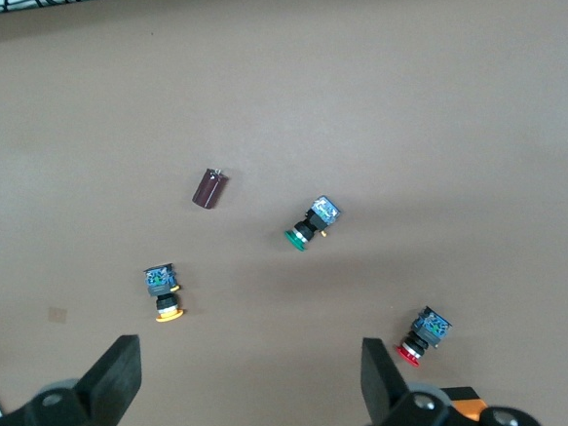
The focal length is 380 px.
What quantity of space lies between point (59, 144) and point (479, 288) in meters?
0.644

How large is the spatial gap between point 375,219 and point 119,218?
375 millimetres

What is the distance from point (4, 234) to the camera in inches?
22.57

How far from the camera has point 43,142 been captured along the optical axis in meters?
0.553

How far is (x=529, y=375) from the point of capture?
21.35 inches

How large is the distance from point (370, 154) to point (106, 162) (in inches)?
15.06

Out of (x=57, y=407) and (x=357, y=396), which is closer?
(x=57, y=407)

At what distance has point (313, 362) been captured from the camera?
562mm

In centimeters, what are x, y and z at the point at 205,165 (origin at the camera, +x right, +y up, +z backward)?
(-11.3, 6.9, -54.0)

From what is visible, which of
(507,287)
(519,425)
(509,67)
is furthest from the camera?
(507,287)

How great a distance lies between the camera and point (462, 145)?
513 mm

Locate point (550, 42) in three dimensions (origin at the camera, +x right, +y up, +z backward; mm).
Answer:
(350, 224, -492)

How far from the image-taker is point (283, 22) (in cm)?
51.2

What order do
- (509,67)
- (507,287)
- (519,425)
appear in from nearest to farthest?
1. (519,425)
2. (509,67)
3. (507,287)

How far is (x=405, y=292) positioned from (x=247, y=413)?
0.302m

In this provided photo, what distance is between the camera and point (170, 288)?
536mm

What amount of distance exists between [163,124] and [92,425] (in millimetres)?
496

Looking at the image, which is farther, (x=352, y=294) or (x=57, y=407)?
(x=352, y=294)

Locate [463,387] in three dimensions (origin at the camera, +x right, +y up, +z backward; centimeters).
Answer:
(26.1, -25.4, -55.1)

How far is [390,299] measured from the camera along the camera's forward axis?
544mm

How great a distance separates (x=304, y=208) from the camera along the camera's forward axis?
0.537 meters

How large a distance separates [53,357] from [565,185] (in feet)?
2.616

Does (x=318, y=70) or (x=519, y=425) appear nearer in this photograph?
(x=519, y=425)
